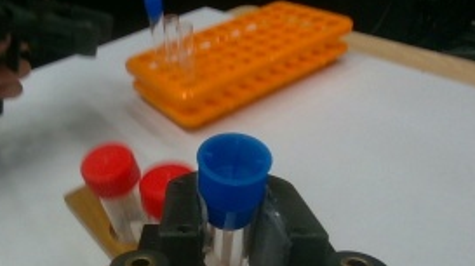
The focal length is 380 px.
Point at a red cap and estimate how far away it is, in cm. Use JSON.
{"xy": [112, 172], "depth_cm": 13.7}
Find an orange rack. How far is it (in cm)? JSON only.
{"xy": [267, 47], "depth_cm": 40.6}
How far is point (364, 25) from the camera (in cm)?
145.9
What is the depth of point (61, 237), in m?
0.300
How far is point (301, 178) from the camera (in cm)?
31.4
